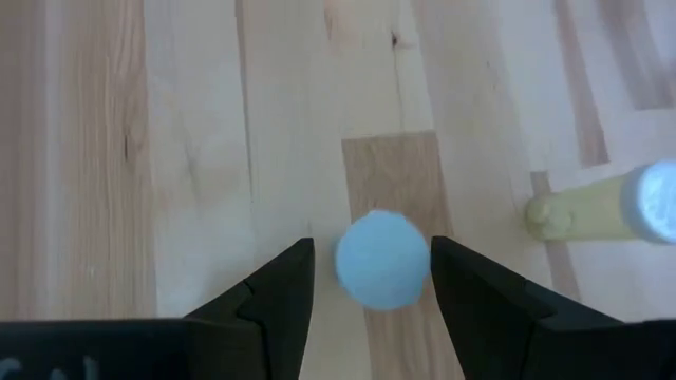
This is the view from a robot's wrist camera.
Horizontal move in the image needed to bring the pale blue bottle near (382, 260) to the yellowish bottle near (606, 206): right.
best vertical move in the frame to get away from the yellowish bottle near (606, 206): down
